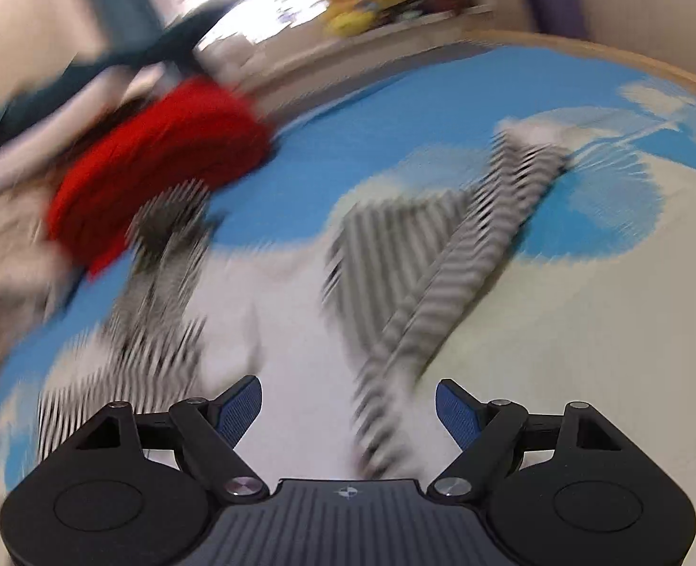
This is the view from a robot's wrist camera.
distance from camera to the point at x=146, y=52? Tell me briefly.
The point at x=146, y=52 appears at a camera distance of 25.7 inches.
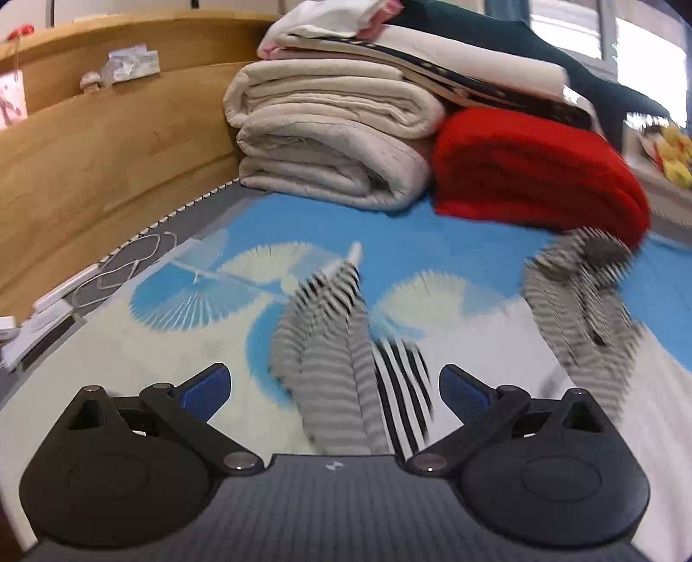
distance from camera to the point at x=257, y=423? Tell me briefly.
The point at x=257, y=423 appears at a camera distance of 13.4 inches.
